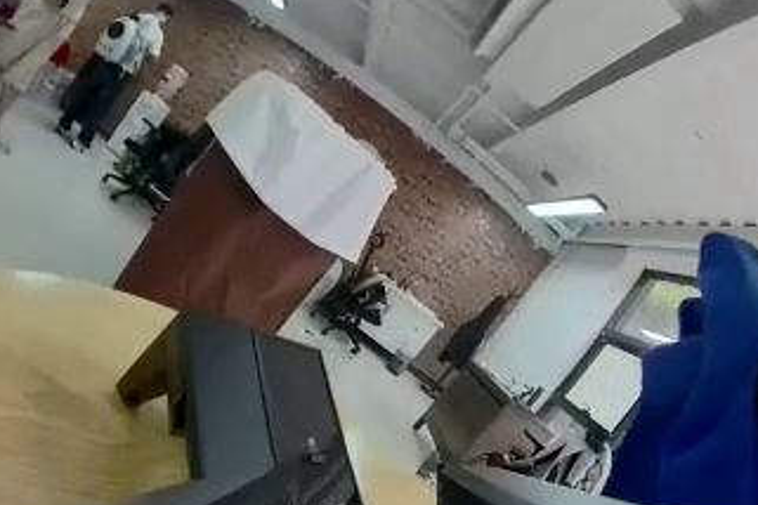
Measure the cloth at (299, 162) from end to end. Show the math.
Physical size ~ 43.6 cm
Opposite edges: (224, 98), (374, 225)
Size in pixels = sqrt((374 - 224)**2 + (225 - 98)**2) = 197 px
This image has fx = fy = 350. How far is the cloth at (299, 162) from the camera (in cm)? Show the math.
Distance from the camera = focal length * physical size / size in pixels = 350 * 43.6 / 197 = 77.5 cm
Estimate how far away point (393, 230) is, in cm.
427.9
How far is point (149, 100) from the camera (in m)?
3.551
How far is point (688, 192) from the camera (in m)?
2.227
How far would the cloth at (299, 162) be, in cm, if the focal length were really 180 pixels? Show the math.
Distance from the camera = focal length * physical size / size in pixels = 180 * 43.6 / 197 = 39.8 cm
